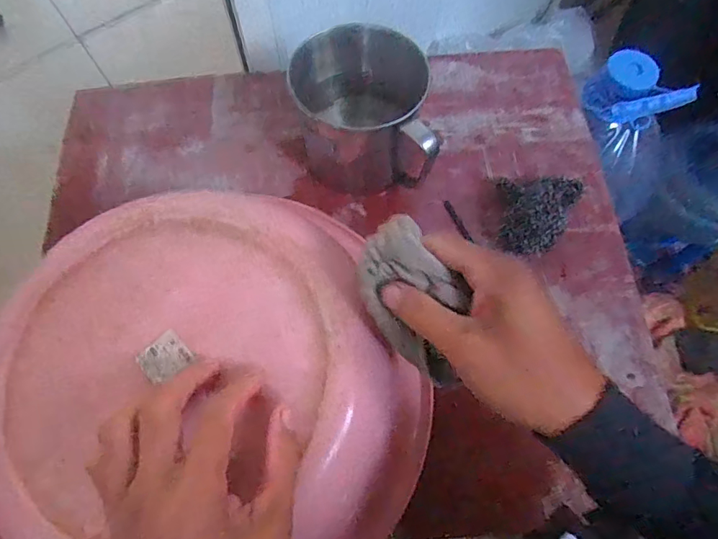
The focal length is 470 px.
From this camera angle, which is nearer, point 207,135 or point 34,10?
point 207,135

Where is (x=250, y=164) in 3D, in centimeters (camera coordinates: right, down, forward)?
(-11.6, -11.2, 49.9)

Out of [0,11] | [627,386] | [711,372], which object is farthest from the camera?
[0,11]

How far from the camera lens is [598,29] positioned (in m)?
0.97

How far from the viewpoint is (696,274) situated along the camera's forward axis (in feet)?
2.71

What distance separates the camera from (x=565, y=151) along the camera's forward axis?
0.51 m

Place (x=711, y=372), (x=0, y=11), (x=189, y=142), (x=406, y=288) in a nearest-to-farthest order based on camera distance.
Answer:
(x=406, y=288) → (x=189, y=142) → (x=711, y=372) → (x=0, y=11)

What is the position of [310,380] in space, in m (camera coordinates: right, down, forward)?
(-0.032, 0.071, 0.302)

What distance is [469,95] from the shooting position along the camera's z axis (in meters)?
0.53

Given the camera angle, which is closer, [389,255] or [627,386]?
[389,255]

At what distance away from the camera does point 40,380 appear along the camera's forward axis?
304 mm

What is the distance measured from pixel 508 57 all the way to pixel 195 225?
422 millimetres

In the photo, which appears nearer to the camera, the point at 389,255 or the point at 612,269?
the point at 389,255

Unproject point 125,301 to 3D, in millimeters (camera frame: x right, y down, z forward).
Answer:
(-162, 22, 323)

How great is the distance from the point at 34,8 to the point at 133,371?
114.8 cm

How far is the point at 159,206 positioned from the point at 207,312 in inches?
3.50

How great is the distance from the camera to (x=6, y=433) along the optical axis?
293 mm

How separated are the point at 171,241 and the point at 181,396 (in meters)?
0.12

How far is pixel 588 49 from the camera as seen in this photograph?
2.673 ft

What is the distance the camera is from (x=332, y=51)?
0.43 meters

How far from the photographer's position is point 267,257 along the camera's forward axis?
0.33 m

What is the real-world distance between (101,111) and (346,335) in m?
0.43

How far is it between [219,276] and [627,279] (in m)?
0.39
